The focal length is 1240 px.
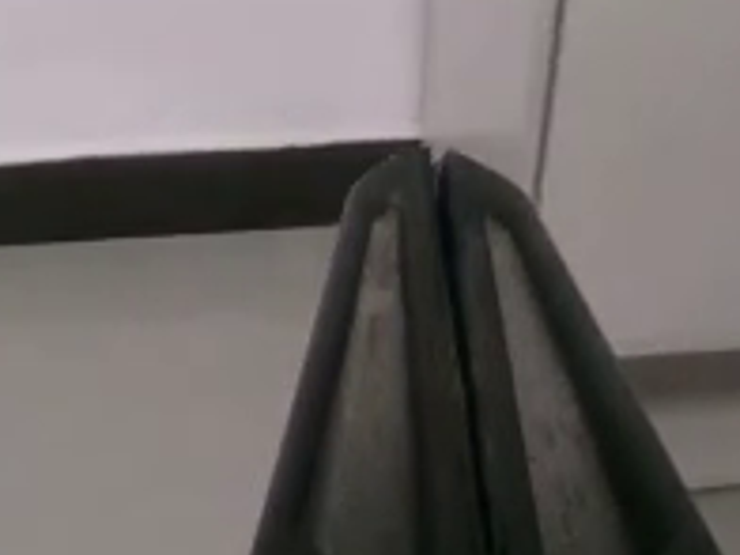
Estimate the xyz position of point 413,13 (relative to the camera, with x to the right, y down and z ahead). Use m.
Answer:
(0.021, -0.145, 0.675)

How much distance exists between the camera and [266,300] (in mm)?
727

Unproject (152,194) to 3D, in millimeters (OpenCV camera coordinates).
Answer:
(-131, -49, 729)

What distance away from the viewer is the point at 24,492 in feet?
2.083

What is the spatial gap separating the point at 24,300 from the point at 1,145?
0.091m

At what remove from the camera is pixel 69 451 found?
2.140 ft

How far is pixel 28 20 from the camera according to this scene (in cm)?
64.9

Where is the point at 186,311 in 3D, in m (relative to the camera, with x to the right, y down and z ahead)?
(-0.109, 0.020, 0.718)

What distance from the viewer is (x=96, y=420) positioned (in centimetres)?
66.6

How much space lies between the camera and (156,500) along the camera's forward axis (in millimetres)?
636

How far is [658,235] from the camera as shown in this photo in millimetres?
508

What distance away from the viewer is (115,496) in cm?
63.6

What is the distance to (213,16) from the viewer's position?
66.2 cm

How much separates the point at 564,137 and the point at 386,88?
0.257m
